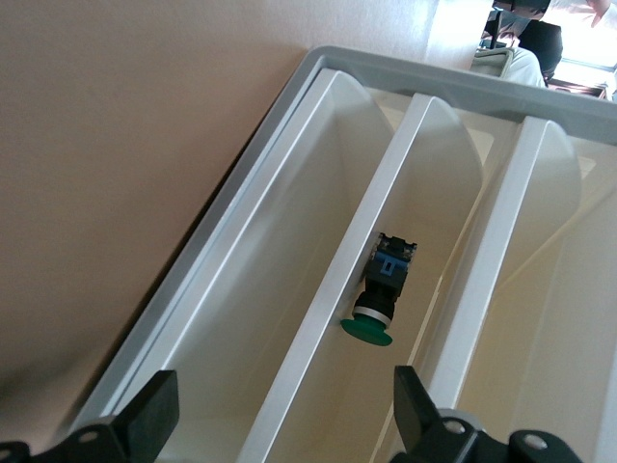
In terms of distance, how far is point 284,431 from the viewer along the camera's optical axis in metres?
0.189

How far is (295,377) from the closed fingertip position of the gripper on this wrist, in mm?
11

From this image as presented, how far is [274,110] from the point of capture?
23.4cm

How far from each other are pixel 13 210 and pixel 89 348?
0.270ft

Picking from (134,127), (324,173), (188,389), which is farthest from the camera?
(324,173)

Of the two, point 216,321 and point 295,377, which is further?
point 216,321

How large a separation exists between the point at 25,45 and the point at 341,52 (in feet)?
0.580

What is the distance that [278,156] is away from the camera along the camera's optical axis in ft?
0.736

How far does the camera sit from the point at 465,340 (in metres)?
0.167

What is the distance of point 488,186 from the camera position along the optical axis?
0.246 m

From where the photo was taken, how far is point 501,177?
0.204 meters

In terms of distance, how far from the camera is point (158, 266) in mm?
201

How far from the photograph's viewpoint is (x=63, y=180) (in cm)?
13.6

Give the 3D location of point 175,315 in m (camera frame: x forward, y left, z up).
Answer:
(0.195, 0.071, -0.042)

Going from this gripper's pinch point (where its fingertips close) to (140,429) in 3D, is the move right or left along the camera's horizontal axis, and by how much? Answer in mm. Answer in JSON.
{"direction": "left", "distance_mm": 44}

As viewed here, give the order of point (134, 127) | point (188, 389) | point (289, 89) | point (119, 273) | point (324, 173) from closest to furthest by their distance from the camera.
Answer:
point (134, 127) < point (119, 273) < point (188, 389) < point (289, 89) < point (324, 173)

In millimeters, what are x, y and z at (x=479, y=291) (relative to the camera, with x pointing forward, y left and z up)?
(174, -79, -26)

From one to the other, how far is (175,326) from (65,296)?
0.180ft

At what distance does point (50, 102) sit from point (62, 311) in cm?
8.5

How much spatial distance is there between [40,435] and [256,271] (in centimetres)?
13.6

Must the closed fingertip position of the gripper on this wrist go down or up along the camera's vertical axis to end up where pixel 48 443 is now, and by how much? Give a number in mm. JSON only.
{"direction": "down", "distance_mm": 37}

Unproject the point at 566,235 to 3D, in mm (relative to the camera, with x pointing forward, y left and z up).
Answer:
(264, -181, 0)

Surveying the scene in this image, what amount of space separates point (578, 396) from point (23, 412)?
26.5 cm

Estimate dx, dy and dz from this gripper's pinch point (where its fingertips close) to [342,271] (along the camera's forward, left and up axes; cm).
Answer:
(2.7, -2.6, 4.4)

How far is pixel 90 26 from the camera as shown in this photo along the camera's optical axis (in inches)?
4.90

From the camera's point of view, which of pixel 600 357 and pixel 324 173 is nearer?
pixel 600 357

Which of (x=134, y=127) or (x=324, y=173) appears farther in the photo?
(x=324, y=173)
